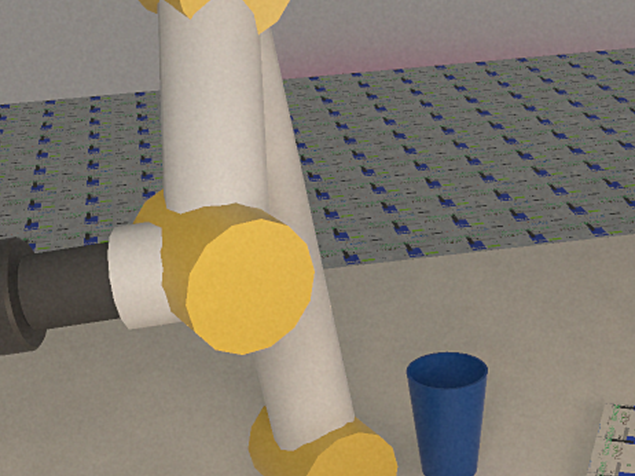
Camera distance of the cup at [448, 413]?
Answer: 1.30 m
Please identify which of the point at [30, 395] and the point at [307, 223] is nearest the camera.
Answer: the point at [307, 223]
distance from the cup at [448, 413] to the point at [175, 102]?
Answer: 0.49 m
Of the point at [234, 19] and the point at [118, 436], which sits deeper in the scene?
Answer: the point at [118, 436]
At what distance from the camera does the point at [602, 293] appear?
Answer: 1.74 m
